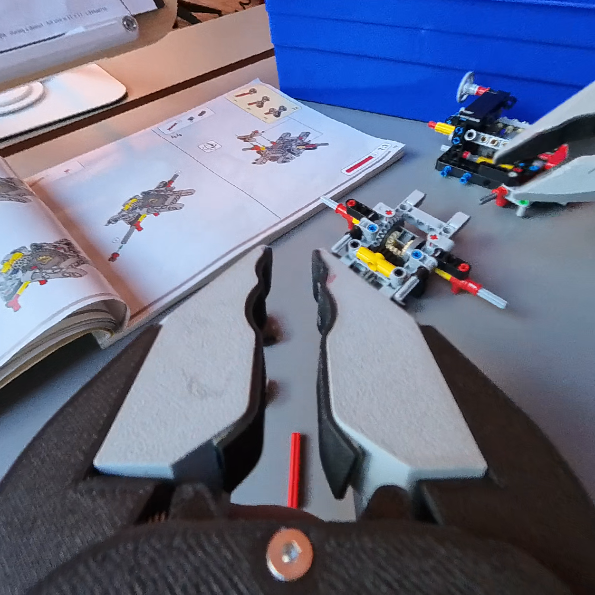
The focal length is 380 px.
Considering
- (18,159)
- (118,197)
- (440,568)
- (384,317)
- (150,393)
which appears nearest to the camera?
(440,568)

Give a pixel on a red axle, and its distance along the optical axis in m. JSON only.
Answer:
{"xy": [294, 468], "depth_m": 0.167}

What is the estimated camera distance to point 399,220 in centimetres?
23.3

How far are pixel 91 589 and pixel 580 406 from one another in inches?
8.37

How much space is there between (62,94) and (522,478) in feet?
1.682

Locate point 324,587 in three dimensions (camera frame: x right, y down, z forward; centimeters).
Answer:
(0.3, 3.5, 4.8)

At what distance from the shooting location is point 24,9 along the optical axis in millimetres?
291

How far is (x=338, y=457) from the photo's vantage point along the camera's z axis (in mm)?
74

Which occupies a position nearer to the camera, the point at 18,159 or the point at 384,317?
the point at 384,317

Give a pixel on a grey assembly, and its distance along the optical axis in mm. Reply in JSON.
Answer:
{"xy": [400, 246], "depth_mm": 234}

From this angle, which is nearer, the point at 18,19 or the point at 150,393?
the point at 150,393

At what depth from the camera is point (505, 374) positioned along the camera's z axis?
197 millimetres

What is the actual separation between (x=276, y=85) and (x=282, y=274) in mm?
277

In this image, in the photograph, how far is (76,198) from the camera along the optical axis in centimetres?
28.6

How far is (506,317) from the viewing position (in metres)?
0.219

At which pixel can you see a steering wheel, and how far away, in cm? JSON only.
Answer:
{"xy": [466, 88], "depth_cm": 30.2}

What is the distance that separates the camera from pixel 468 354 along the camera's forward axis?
20.5 centimetres

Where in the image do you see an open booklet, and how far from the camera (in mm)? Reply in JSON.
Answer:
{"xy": [183, 187], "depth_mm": 292}

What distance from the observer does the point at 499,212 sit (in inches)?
10.84

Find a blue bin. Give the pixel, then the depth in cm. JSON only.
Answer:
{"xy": [430, 38], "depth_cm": 30.0}

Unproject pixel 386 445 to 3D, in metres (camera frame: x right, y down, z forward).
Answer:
(0.015, 0.026, 0.068)

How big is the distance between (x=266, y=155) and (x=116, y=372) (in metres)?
0.277
